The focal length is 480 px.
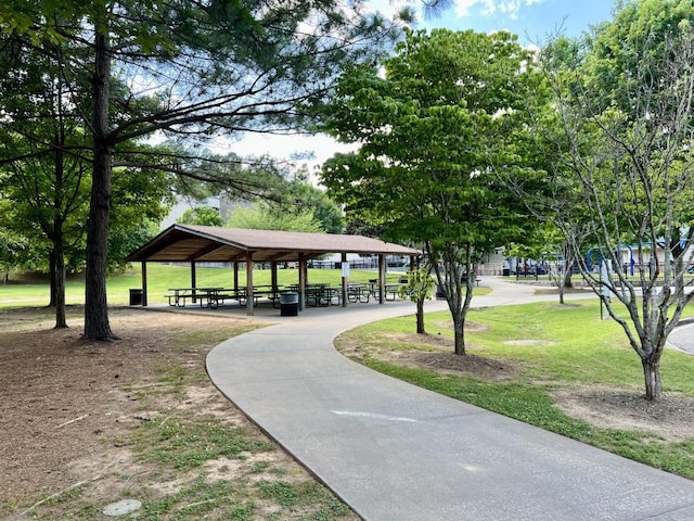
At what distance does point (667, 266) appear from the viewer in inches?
217

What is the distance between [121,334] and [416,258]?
15264 millimetres

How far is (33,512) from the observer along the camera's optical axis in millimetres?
2961

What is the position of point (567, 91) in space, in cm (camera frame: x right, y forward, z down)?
(281, 616, -215)

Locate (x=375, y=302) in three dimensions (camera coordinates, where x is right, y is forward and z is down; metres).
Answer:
(1.26, 21.22, 1.83)

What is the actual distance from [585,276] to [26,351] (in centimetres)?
976

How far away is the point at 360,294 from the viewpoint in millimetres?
21875

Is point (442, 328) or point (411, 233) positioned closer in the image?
point (411, 233)

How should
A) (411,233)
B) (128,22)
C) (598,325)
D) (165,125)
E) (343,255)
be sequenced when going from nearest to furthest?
1. (128,22)
2. (411,233)
3. (165,125)
4. (598,325)
5. (343,255)

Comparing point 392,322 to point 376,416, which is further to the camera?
point 392,322

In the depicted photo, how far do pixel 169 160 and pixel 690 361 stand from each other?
11.4 metres

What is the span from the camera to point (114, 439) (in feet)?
14.0

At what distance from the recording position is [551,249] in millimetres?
21219

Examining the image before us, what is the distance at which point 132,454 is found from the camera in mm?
3895

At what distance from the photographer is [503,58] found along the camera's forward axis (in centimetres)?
738

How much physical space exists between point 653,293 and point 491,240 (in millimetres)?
2522

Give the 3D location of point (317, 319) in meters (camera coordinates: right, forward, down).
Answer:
(-0.89, 14.38, 1.76)

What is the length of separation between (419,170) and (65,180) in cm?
1089

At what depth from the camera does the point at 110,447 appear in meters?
4.06

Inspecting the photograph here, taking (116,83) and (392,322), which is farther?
(392,322)

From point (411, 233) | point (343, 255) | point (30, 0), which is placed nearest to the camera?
point (30, 0)

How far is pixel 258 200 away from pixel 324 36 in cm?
518

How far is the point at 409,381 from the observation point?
257 inches
